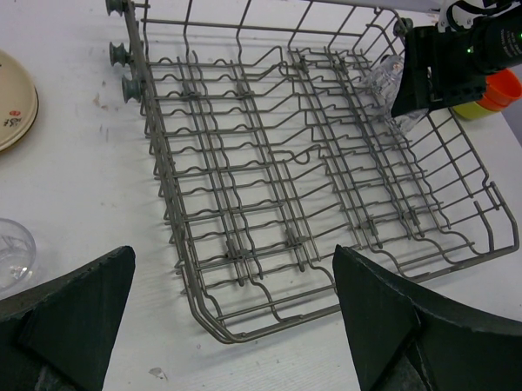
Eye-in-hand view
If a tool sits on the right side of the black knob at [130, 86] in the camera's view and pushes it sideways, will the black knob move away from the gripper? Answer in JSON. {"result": "yes"}
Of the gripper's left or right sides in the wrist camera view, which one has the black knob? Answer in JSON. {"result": "left"}
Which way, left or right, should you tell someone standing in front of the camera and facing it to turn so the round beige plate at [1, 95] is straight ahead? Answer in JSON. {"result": "right"}
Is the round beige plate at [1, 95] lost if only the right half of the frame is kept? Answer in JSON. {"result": "yes"}
